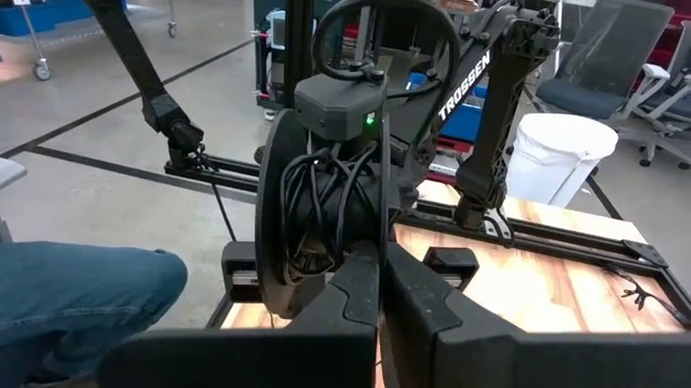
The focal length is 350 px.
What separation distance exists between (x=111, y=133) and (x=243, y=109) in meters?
0.937

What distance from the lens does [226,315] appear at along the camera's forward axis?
1.623 ft

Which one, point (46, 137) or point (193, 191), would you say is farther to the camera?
point (46, 137)

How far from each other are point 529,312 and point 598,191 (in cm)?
246.9

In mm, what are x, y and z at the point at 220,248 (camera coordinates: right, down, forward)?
(-588, 246, 1619)

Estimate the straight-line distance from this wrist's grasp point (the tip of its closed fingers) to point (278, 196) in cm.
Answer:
4.1

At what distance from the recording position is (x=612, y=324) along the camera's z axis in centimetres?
55.9

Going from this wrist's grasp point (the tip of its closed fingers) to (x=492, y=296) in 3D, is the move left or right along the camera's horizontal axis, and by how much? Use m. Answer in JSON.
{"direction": "right", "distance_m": 0.232}

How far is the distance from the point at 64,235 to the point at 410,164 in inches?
72.58

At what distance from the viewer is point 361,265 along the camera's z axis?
8.5 cm

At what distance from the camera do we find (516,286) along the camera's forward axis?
23.78 inches

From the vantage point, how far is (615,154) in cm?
303.3

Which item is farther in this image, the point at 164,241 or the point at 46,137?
the point at 46,137

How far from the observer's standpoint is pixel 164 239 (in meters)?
1.624

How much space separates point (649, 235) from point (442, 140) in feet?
4.619

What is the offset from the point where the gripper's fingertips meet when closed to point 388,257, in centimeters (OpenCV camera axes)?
(0.0, -0.2, -1.7)

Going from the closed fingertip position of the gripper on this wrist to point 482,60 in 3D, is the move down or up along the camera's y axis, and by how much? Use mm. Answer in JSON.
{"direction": "up", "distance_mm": 169}

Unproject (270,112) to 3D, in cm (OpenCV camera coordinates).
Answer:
(-61.0, -66.1, 277.2)

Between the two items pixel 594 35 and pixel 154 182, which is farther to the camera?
pixel 594 35

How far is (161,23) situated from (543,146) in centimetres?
493.7

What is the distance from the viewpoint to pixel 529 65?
0.447 m

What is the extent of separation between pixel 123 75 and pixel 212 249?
2415 mm

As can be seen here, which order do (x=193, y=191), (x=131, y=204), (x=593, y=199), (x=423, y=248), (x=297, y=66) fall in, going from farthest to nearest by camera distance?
1. (x=593, y=199)
2. (x=193, y=191)
3. (x=131, y=204)
4. (x=423, y=248)
5. (x=297, y=66)

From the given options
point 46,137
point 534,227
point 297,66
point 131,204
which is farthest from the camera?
point 46,137

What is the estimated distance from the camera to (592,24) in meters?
2.523

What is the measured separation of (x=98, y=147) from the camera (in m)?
2.169

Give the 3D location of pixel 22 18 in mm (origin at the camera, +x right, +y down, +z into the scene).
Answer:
(-2503, -1363, 2671)
